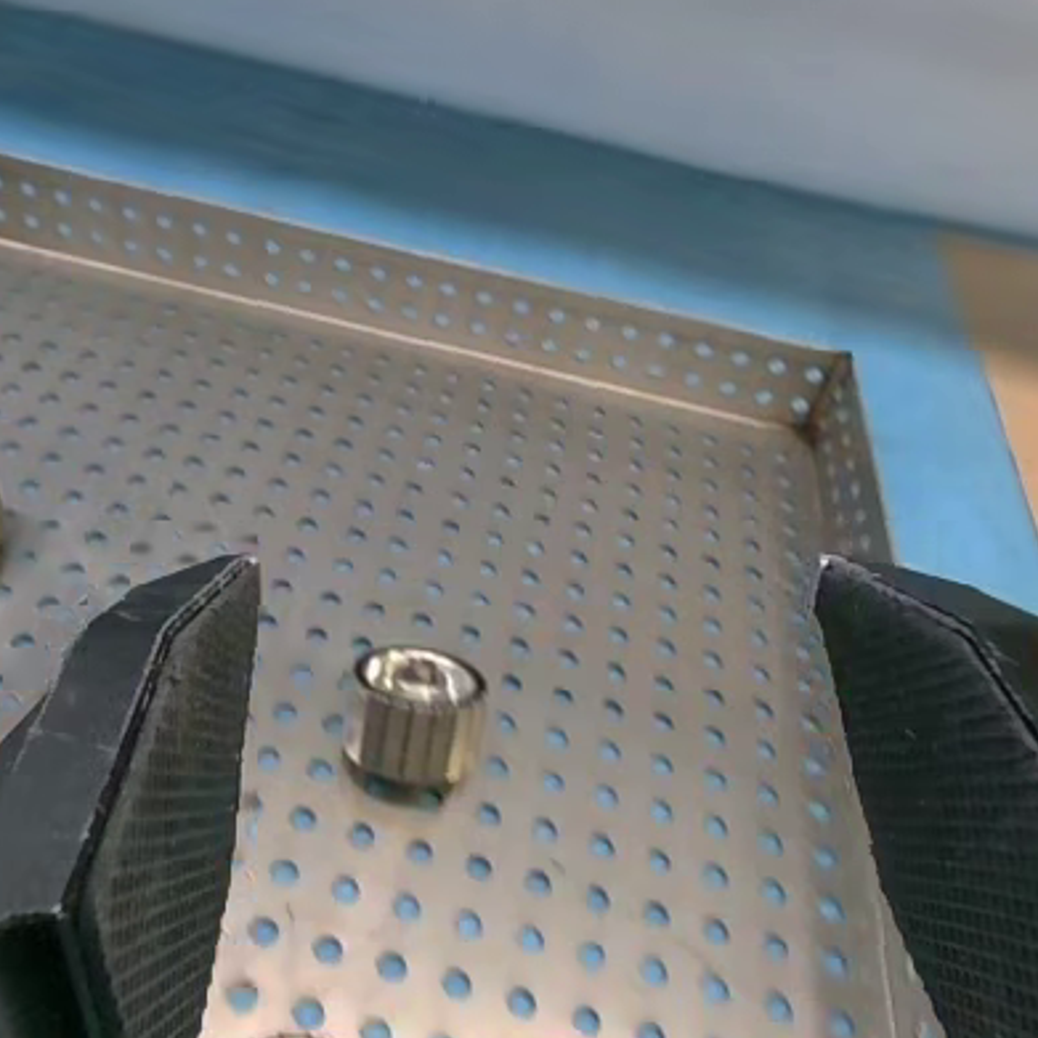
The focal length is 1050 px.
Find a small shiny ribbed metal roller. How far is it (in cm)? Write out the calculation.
Position in the image: (418, 702)
Edge pixels: (412, 784), (419, 649)
Span in the image = √((419 - 412)² + (784 - 649)²) = 135 px
Real span ≈ 3.4 cm
Distance = focal length · real span / span in the image = 1050 · 3.4 / 135 = 26.4 cm
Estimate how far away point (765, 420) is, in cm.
42.1
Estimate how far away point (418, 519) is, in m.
0.344
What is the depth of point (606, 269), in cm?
49.2
